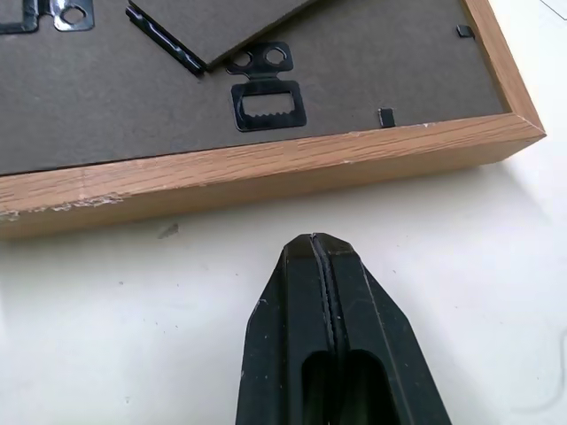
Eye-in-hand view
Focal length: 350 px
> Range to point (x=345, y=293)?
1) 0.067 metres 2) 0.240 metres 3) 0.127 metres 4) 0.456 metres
1
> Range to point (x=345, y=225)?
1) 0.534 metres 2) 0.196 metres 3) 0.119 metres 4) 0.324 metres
3
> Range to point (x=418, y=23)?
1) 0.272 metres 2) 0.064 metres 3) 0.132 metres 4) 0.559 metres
3
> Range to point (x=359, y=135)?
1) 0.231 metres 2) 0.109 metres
2
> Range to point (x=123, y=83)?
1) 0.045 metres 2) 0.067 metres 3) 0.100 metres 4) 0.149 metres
3
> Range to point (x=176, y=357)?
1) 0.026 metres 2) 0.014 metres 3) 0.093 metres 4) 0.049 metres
3
